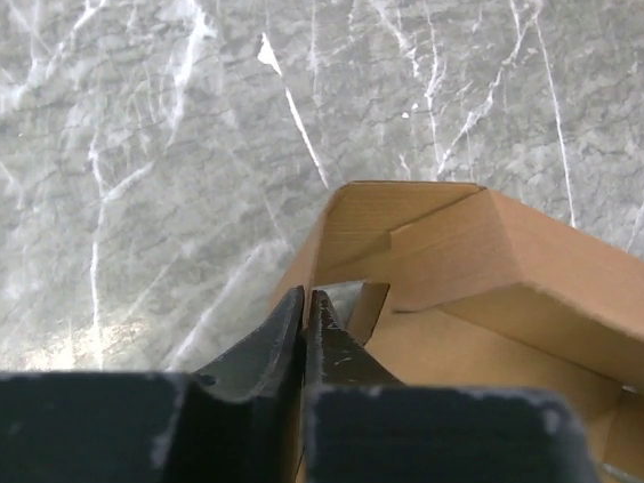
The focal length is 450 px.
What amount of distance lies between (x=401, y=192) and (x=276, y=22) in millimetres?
173

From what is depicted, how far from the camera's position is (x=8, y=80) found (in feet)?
0.697

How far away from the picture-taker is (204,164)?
0.232 metres

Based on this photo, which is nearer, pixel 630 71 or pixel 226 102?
pixel 226 102

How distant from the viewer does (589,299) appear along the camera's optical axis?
0.139 metres

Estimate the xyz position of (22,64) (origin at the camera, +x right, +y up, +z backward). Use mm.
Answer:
(-145, 86, -216)

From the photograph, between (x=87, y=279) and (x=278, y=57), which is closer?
(x=87, y=279)

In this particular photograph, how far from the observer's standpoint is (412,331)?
0.754 feet

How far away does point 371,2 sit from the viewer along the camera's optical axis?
29.3 cm

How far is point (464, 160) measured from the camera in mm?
284

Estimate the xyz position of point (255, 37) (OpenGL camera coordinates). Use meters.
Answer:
(-0.039, 0.118, -0.259)

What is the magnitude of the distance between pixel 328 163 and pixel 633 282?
0.156 meters

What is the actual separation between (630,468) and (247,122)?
0.276 meters

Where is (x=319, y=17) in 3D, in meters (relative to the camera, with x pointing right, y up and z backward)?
(-0.002, 0.138, -0.277)

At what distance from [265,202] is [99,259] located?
84mm

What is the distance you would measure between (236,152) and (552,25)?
27.5cm

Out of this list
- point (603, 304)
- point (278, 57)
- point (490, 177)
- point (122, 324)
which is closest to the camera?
point (603, 304)

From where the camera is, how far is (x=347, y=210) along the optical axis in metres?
0.151

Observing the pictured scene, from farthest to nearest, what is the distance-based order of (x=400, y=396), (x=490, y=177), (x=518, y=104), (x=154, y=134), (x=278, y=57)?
(x=518, y=104), (x=490, y=177), (x=278, y=57), (x=154, y=134), (x=400, y=396)

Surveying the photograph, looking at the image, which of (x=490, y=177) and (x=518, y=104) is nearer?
(x=490, y=177)

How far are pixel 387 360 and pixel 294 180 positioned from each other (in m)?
0.107

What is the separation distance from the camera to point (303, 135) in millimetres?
253

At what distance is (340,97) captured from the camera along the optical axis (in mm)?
267
